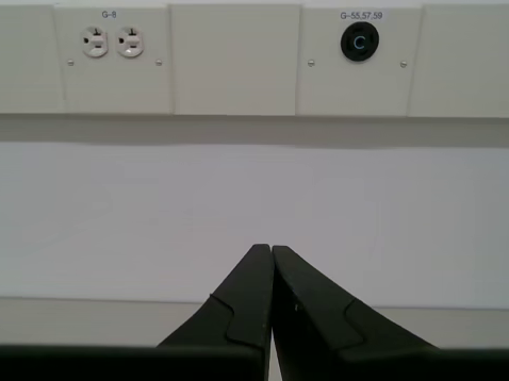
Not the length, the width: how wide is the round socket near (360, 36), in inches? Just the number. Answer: 1.6
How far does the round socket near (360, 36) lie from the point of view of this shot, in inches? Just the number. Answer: 18.0
